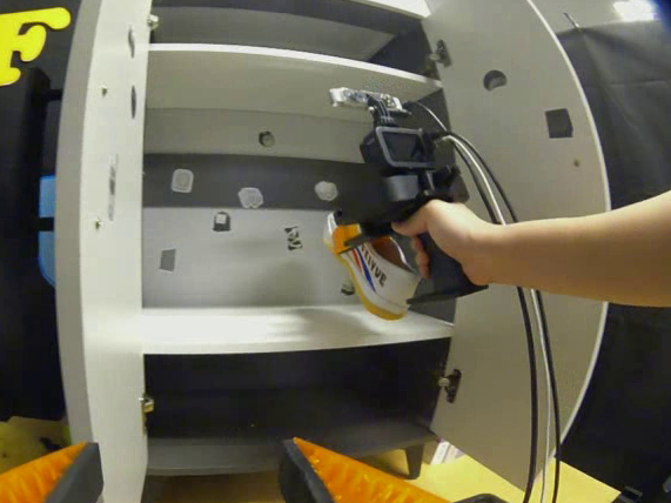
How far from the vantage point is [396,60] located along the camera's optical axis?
67.8 centimetres

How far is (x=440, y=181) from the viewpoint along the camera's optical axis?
385 mm

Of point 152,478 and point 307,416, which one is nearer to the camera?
point 152,478

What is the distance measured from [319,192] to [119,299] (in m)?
0.572

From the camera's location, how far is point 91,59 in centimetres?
15.2

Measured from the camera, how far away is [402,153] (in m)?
0.391

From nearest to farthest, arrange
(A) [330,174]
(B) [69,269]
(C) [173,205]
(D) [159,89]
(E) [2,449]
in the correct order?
(B) [69,269] → (E) [2,449] → (D) [159,89] → (C) [173,205] → (A) [330,174]

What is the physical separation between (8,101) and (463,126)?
3.080ft

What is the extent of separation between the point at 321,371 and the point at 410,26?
82.0 cm

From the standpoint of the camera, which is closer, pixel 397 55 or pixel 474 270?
pixel 474 270

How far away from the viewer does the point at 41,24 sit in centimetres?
57.6

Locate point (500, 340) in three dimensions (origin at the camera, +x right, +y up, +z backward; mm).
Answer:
(236, -125, -469)

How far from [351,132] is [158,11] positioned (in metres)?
0.494

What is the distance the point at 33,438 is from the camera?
40.4cm

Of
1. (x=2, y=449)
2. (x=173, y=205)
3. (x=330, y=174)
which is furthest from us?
(x=330, y=174)

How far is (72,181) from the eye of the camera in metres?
0.152

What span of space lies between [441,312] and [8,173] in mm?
920

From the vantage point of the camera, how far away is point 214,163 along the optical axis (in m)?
0.693

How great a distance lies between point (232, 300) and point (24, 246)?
0.472m

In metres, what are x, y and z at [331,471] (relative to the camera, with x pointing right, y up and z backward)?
(0.007, -0.088, -0.115)

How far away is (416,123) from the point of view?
673mm

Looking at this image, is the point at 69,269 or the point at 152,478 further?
the point at 152,478

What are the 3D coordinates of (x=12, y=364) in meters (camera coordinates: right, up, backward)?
(-0.684, -0.292, -0.559)
